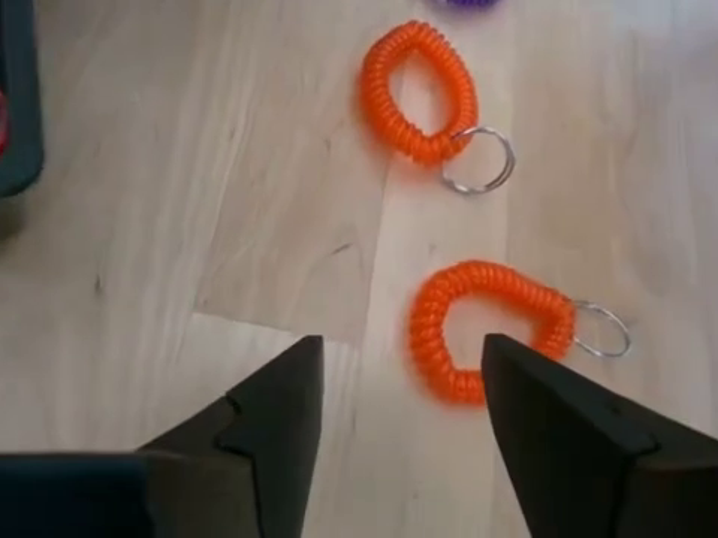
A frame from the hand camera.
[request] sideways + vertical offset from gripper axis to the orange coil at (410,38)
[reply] Right 0.3 inches; up 2.9 inches.
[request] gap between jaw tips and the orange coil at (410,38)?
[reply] 4.7 inches.
